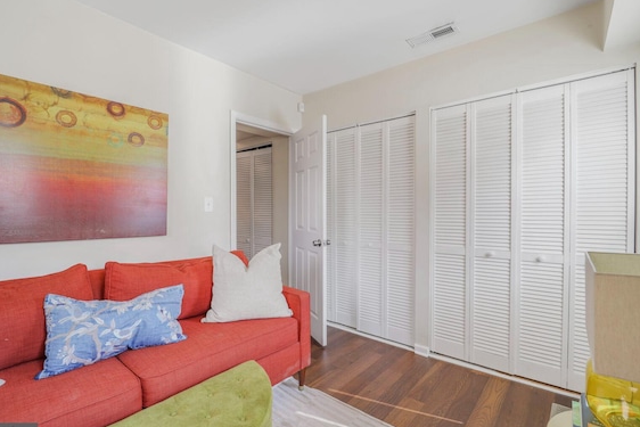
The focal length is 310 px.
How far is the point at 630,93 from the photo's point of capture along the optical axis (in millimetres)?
1797

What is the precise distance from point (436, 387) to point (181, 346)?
1.67 metres

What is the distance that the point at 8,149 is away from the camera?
167cm

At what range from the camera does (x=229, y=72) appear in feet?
9.01

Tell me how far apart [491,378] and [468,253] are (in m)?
0.89

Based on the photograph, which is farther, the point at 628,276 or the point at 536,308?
the point at 536,308

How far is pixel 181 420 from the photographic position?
112 cm

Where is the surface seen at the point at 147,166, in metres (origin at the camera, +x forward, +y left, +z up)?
(2.22, 1.24, 0.34)

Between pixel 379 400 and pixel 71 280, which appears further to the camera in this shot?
pixel 379 400

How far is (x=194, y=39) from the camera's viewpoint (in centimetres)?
232

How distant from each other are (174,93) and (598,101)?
9.63 feet

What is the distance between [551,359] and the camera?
6.81ft

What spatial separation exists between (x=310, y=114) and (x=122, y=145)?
6.31ft

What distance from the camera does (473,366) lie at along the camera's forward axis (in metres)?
2.38

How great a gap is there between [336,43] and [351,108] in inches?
30.4

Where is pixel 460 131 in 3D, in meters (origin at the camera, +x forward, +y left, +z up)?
(2.40, -1.11, 0.65)

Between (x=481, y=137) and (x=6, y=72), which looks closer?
(x=6, y=72)

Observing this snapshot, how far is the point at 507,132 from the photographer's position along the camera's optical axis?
2204 millimetres

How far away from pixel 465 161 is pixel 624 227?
1015mm

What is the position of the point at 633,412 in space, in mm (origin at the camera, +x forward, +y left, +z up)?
(927, -940, -595)

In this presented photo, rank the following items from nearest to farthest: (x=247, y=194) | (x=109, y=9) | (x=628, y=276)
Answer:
(x=628, y=276) → (x=109, y=9) → (x=247, y=194)

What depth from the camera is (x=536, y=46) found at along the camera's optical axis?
2.07 meters

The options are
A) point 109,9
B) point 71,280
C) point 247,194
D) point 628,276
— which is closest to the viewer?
point 628,276
